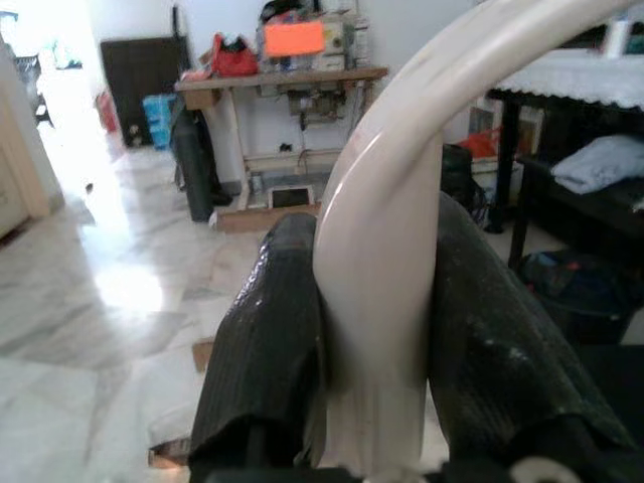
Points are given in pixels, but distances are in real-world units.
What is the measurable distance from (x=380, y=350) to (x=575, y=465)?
0.120ft

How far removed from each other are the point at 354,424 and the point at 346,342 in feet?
0.073

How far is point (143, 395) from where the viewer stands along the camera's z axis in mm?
1108

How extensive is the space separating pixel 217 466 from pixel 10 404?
4.586ft

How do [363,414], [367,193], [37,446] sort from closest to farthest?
[367,193]
[363,414]
[37,446]

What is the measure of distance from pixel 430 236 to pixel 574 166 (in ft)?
4.186

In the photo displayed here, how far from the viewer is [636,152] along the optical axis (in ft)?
3.512

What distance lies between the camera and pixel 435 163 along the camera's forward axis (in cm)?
5.9

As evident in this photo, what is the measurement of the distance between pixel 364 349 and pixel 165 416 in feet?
3.785

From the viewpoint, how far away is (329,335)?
0.228 ft

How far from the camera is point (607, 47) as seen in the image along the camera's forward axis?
1.139 meters

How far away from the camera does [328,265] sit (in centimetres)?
6.3

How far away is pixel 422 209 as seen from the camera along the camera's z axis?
0.060 metres

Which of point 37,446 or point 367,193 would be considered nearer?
point 367,193

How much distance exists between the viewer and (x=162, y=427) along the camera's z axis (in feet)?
3.343

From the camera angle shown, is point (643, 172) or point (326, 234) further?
point (643, 172)

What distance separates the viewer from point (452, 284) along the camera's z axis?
6.4cm

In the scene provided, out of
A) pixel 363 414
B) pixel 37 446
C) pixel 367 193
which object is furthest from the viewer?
pixel 37 446

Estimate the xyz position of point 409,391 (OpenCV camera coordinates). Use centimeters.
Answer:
(1.6, 2.9, 7.6)

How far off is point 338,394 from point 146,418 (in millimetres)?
1158

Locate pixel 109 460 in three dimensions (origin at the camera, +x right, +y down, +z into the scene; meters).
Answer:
(-0.501, 0.529, 0.950)

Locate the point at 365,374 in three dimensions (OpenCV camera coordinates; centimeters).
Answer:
(0.8, 2.5, 7.2)
